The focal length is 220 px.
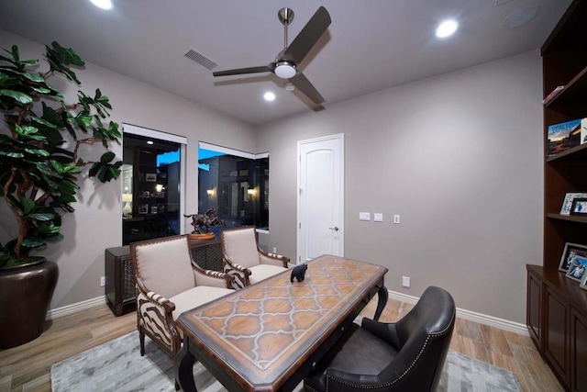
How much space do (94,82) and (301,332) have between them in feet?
11.8

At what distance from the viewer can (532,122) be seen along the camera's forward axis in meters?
2.28

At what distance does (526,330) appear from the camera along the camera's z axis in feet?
7.50

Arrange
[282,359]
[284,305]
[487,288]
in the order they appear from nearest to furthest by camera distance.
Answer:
[282,359], [284,305], [487,288]

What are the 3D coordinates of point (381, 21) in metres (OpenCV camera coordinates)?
(0.79, -1.56, 1.95)

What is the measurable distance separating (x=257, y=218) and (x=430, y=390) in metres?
4.18

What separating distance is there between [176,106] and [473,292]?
4.77 meters

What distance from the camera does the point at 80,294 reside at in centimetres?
261

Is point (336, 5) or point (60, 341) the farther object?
point (60, 341)

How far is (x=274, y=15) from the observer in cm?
190

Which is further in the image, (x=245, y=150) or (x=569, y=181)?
(x=245, y=150)

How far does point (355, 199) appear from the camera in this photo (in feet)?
11.3

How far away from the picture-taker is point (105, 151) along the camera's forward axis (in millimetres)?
2762

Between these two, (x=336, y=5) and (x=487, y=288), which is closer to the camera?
(x=336, y=5)

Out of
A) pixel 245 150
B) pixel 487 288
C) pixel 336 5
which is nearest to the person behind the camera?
pixel 336 5

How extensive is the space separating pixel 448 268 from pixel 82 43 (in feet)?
15.9

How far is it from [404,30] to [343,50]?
0.58 metres

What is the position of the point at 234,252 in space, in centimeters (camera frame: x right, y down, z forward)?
(-76, 72, 279)

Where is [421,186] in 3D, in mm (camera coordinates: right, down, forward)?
(1698, -122, 2885)

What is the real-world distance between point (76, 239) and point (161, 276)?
4.85 feet

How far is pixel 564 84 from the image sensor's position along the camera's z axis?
208 cm

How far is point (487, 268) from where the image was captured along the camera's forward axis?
2488 mm

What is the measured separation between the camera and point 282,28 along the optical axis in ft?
6.70
